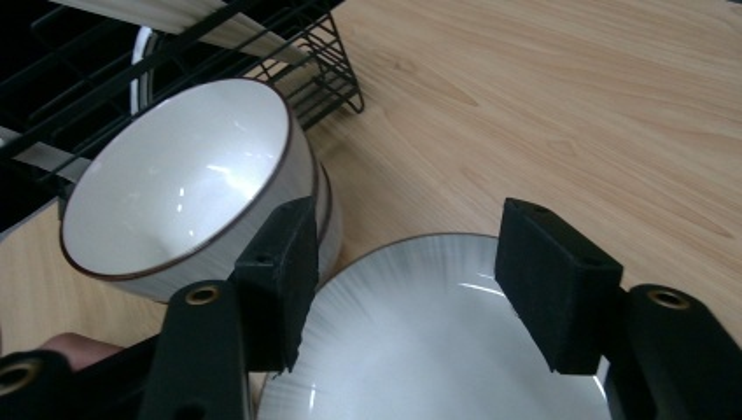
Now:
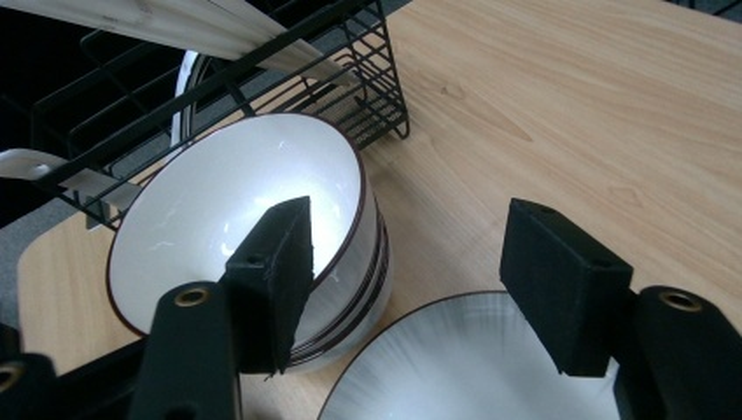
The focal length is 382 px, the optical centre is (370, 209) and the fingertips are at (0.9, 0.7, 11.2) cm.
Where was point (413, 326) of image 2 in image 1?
[360, 271]
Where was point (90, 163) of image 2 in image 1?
[43, 137]
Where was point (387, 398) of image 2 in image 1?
[343, 344]
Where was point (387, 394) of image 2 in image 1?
[343, 341]
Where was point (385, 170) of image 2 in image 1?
[342, 143]
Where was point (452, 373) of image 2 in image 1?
[401, 314]
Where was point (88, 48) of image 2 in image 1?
[40, 33]
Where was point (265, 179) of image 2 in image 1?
[215, 147]
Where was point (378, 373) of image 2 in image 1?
[331, 319]
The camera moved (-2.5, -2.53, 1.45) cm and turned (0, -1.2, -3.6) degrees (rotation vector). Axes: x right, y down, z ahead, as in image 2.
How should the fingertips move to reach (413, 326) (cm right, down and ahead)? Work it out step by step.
Same point in image 1: (360, 271)
Lens distortion: small
Without the rotation = (360, 271) rotated by (0, 1.2, 3.6) degrees = (364, 270)
Disparity in y = 270 - 326 = -56 px
Pixels from centre = 270 - 209 = 61 px
Depth = (focal length · move down - pixels from centre · move ahead) / disparity = (382 · (-2.53) - 61 · 1.45) / (-56) = (-966.46 - 88.45) / (-56) = -1054.91 / (-56) = 18.8 cm
Right of the camera = (x - centre x) · depth / focal length = (413 - 370) · 18.8 / 382 = 2.1 cm
Down from the camera = (y - centre y) · depth / focal length = (326 - 209) · 18.8 / 382 = 5.8 cm
From the fingertips = (right, down, depth) - fingertips = (2.1, 5.8, 18.8) - (0.9, 0.7, 11.2) = (1.2, 5.1, 7.6) cm
Would closing now pinch that exact spot? no
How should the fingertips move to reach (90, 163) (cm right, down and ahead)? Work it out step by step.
Same point in image 1: (43, 137)
Lens distortion: small
Without the rotation = (43, 137) rotated by (0, 1.2, 3.6) degrees = (62, 118)
Disparity in y = 118 - 163 = -45 px
Pixels from centre = 118 - 209 = -91 px
Depth = (focal length · move down - pixels from centre · move ahead) / disparity = (382 · (-2.53) - (-91) · 1.45) / (-45) = (-966.46 - (-131.95)) / (-45) = -834.51 / (-45) = 18.5 cm
Right of the camera = (x - centre x) · depth / focal length = (90 - 370) · 18.5 / 382 = -13.6 cm
Down from the camera = (y - centre y) · depth / focal length = (163 - 209) · 18.5 / 382 = -2.2 cm
From the fingertips = (right, down, depth) - fingertips = (-13.6, -2.2, 18.5) - (0.9, 0.7, 11.2) = (-14.5, -2.9, 7.3) cm
Would closing now pinch that exact spot? no
